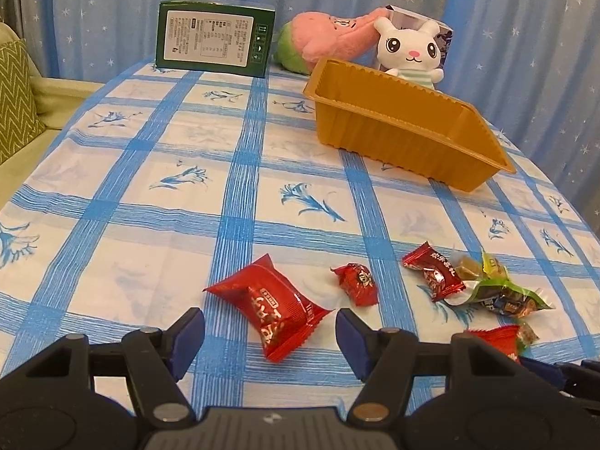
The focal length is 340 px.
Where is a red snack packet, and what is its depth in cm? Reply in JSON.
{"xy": [284, 317], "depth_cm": 18.6}
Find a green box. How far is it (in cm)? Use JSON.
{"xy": [215, 36], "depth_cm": 51.5}
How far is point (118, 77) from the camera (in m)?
0.490
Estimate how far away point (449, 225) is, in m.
0.327
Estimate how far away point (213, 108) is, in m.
0.432
